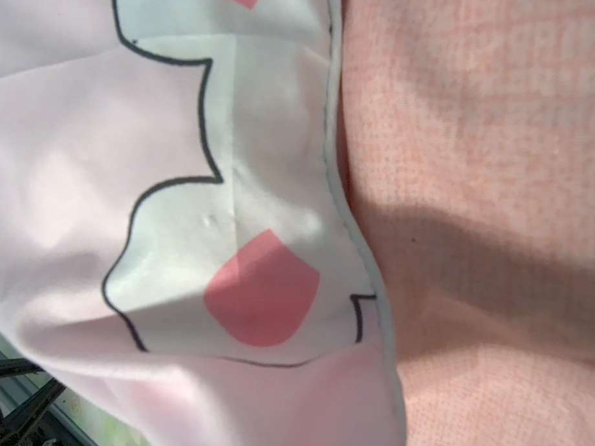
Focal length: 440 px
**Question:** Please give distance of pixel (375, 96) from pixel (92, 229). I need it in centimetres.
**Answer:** approx 7.5 centimetres

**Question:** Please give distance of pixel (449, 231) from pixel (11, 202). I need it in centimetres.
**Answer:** approx 11.8 centimetres

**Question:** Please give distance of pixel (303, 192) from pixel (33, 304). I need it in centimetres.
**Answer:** approx 7.3 centimetres

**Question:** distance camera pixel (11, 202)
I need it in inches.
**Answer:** Around 5.0 inches.

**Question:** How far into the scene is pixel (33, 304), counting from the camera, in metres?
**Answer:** Close to 0.115 metres.

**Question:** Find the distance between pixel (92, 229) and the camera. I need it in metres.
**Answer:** I'd say 0.111 metres.

